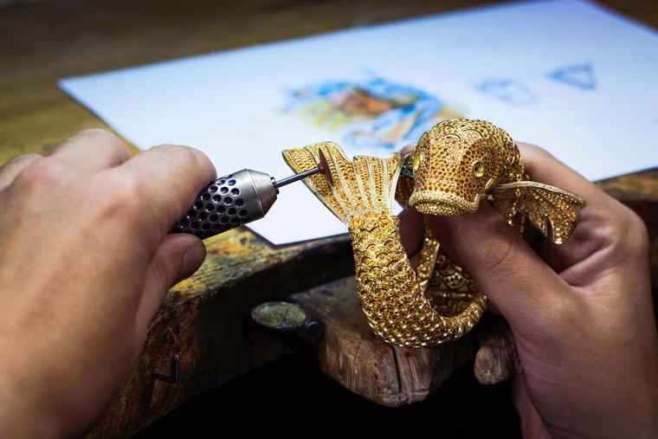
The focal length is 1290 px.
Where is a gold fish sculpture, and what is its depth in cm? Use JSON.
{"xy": [431, 191], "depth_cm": 47.3}
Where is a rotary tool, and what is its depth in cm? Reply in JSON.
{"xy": [237, 201], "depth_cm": 47.3}
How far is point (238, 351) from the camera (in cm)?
55.4
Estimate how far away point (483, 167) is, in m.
0.483
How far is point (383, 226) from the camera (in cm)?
48.9
